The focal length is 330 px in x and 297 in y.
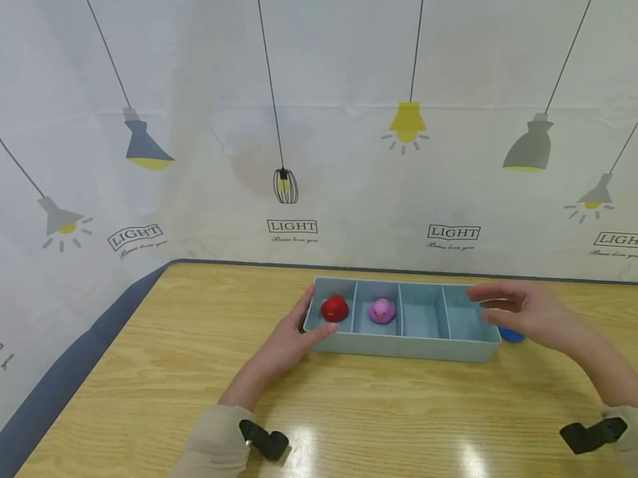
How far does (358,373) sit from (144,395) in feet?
1.03

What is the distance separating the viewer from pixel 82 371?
1.793 ft

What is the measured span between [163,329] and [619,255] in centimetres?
82.0

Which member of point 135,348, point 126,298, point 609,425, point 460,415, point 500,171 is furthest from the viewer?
point 126,298

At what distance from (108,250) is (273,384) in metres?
0.38

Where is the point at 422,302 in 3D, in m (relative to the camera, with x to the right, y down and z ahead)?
(0.187, 0.127, 0.583)

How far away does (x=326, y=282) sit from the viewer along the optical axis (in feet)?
1.93

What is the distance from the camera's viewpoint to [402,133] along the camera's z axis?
477 mm

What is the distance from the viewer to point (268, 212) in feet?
1.98

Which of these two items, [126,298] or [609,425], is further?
[126,298]

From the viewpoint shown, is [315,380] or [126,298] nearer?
[315,380]

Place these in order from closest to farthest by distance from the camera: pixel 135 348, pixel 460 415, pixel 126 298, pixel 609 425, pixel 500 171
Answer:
pixel 609 425 → pixel 460 415 → pixel 500 171 → pixel 135 348 → pixel 126 298

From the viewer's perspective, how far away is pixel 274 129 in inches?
19.84

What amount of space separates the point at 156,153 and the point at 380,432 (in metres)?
0.55

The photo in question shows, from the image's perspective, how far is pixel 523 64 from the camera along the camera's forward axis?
0.40m

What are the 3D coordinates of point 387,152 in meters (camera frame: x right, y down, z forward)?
(0.105, -0.146, 0.500)

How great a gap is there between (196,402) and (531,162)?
0.63m

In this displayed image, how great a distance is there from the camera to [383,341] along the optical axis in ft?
1.66

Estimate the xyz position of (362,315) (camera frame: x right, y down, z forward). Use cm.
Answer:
(7.8, 15.1, 58.6)

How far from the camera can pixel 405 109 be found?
17.91 inches

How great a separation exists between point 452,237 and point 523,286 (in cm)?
20.8

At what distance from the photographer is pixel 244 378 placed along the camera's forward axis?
434 mm
